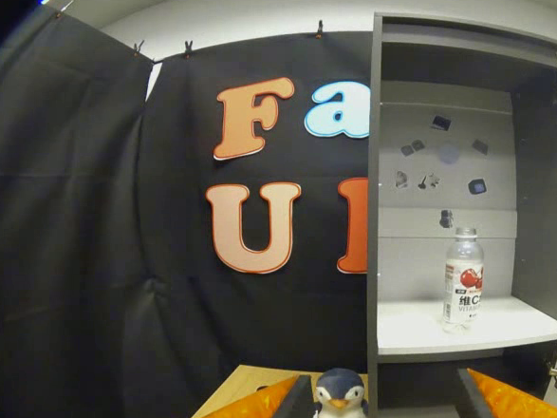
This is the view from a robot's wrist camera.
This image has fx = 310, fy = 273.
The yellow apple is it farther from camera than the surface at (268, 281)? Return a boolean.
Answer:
I can't see the yellow apple here.
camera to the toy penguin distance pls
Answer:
The camera is 463 mm from the toy penguin.
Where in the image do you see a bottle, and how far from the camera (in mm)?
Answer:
(462, 279), 407 mm
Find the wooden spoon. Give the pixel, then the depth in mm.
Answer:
I can't see the wooden spoon here.
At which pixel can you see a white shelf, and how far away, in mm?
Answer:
(507, 333), 335 mm
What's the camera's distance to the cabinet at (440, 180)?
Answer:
About 648 mm.
